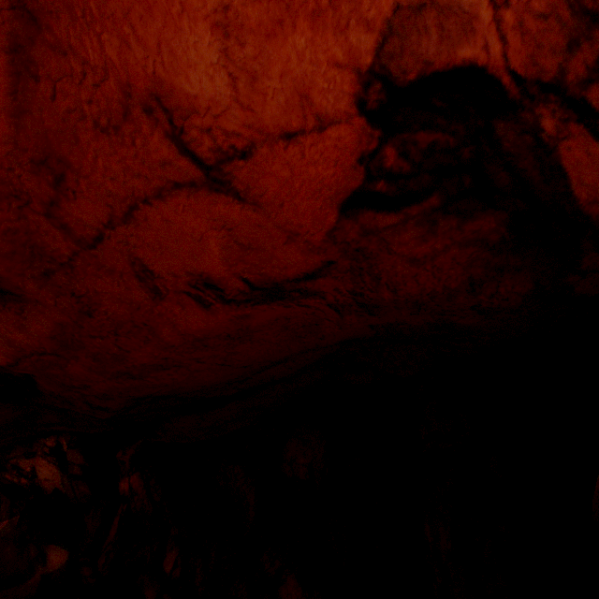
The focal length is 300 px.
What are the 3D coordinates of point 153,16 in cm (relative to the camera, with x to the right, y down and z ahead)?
(-105, -205, 217)

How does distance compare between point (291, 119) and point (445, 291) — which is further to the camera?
point (445, 291)

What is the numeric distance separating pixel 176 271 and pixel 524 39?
4060 millimetres

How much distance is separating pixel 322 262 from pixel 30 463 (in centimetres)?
2182

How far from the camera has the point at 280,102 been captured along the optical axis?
2.59 m

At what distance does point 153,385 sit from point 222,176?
3.63 m

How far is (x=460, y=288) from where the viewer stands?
401 cm

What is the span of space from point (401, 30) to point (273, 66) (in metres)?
1.13

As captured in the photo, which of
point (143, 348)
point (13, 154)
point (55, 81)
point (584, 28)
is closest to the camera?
point (55, 81)

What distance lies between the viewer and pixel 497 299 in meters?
4.08

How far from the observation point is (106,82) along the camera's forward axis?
2373mm

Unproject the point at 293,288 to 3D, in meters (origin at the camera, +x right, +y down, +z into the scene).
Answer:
(-0.08, -0.14, 3.90)

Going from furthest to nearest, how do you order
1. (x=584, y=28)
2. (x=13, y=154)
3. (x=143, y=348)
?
(x=143, y=348), (x=584, y=28), (x=13, y=154)

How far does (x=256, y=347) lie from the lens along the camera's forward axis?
4.79m

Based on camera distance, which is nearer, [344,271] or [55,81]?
[55,81]

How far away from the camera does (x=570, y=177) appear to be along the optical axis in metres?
3.19

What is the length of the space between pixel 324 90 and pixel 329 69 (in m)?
0.15

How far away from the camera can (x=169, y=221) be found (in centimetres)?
302

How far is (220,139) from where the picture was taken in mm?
2643

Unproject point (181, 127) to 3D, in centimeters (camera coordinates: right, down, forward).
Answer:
(-101, -147, 256)

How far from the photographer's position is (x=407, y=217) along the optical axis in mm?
3352

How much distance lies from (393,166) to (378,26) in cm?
111

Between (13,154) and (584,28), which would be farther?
(584,28)
